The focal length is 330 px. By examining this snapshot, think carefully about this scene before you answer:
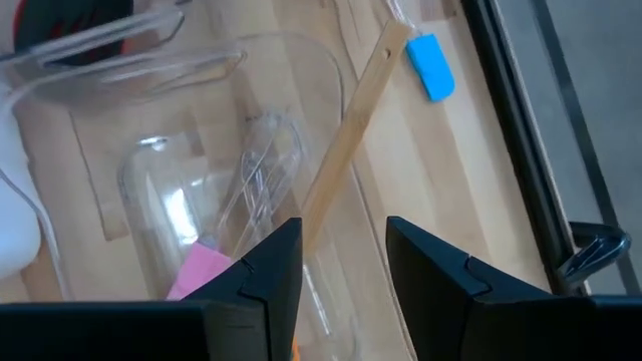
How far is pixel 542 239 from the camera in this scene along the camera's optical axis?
31.0 centimetres

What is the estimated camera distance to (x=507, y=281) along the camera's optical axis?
0.07 metres

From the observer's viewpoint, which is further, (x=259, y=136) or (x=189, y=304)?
(x=259, y=136)

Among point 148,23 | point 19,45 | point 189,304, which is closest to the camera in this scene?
point 189,304

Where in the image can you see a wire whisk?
(263, 175)

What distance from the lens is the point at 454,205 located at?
301 mm

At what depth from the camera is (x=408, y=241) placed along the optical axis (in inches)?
3.45

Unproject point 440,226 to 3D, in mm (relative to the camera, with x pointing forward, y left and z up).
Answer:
(297, -110, -44)

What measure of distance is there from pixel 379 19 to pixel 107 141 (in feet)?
0.83

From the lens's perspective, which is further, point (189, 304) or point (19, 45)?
point (19, 45)

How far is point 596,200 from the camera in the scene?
1.37m

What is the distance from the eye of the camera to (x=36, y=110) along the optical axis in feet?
0.79

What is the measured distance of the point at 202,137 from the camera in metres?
0.26

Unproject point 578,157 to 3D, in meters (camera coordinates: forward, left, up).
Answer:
(1.370, -1.094, 0.086)

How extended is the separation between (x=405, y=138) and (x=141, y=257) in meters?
0.24

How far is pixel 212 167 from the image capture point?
262 millimetres

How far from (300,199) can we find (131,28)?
0.623 ft

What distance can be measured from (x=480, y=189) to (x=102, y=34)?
0.34m
